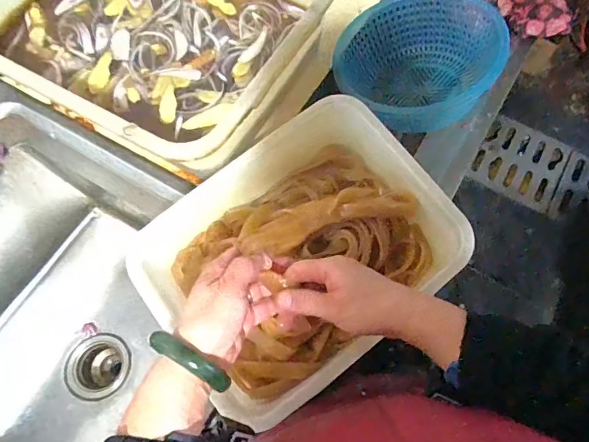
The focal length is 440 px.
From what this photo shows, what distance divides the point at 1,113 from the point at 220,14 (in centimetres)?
37.3

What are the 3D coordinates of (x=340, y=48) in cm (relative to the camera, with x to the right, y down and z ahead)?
(7.4, -26.7, 67.8)

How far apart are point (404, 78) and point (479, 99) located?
0.118m

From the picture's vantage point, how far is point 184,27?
0.661m

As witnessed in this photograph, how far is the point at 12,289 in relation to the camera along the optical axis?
0.885 m

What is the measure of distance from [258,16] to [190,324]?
490mm

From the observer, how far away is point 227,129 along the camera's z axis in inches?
19.21

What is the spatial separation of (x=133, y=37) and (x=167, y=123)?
0.154m

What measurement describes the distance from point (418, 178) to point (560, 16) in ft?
1.427

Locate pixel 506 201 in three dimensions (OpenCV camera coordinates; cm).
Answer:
(74.2, -6.7, 144.8)

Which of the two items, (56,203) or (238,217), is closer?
(238,217)

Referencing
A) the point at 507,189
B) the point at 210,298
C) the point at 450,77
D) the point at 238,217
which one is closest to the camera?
the point at 210,298

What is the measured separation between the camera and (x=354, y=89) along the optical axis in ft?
2.179

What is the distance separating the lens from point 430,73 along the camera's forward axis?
65.2cm

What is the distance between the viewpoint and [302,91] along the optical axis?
675mm

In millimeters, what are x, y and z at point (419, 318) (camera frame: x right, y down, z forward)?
(105, 81, 353)

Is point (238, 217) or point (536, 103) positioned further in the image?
point (536, 103)

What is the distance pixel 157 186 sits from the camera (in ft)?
2.226

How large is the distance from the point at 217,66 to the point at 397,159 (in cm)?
29.4

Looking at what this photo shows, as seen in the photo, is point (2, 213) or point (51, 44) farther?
point (2, 213)

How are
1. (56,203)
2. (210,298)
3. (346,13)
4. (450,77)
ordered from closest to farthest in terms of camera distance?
(210,298), (450,77), (346,13), (56,203)

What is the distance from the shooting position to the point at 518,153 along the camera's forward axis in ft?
4.905

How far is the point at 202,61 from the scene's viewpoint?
0.638 meters
